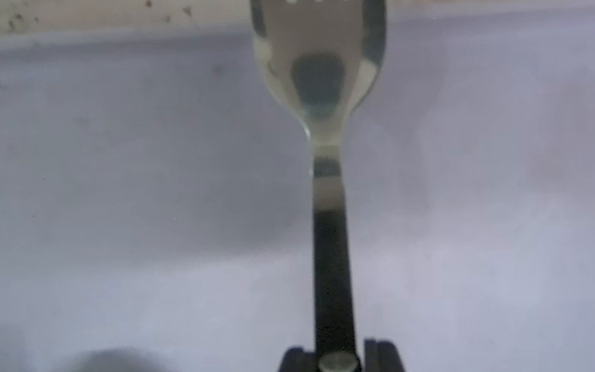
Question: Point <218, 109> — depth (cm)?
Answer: The camera is separated from point <218, 109> by 12.2 cm.

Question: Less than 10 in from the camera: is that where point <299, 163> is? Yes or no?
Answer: Yes.

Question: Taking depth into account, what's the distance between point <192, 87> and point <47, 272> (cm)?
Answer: Going straight from point <192, 87> to point <47, 272> covers 5.9 cm.

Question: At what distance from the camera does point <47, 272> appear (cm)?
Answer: Relative to the camera, point <47, 272> sits at a depth of 13.8 cm.

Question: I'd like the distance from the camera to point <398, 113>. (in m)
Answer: In this image, the depth of point <398, 113> is roughly 0.121 m.

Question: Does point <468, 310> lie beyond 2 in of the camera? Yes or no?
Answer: Yes.

